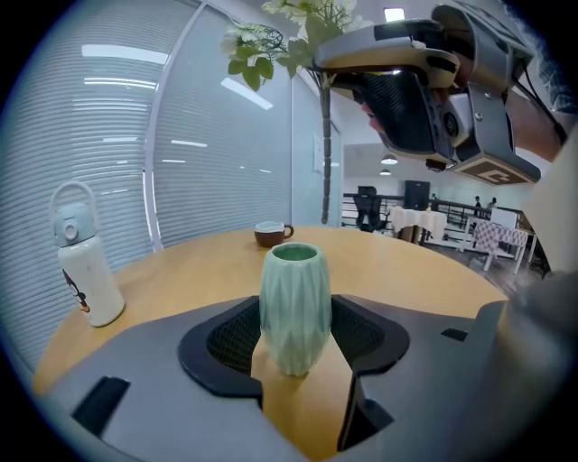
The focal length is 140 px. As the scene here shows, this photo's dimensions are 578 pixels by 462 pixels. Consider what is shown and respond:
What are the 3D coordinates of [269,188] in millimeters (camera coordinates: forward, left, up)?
(1039, 176, 330)

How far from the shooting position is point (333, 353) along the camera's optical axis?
114 millimetres

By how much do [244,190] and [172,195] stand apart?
17.00 inches

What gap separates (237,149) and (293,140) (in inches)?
27.08

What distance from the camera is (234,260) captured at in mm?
339

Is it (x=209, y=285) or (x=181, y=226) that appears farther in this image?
(x=181, y=226)

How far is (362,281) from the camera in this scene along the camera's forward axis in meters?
0.243

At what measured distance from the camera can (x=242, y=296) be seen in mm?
208

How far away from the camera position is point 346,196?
3.456m

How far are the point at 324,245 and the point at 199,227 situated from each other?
0.629m

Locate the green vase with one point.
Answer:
[295,308]

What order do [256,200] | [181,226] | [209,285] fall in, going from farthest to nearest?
[256,200] → [181,226] → [209,285]

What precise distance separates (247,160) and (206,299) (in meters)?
0.864

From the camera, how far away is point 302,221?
5.169 ft

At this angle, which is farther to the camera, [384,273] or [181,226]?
[181,226]

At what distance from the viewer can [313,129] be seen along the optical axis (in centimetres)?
149.8

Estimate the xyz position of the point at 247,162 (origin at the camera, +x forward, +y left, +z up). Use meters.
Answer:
(0.827, 0.291, 0.446)

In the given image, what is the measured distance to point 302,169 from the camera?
141.9 cm
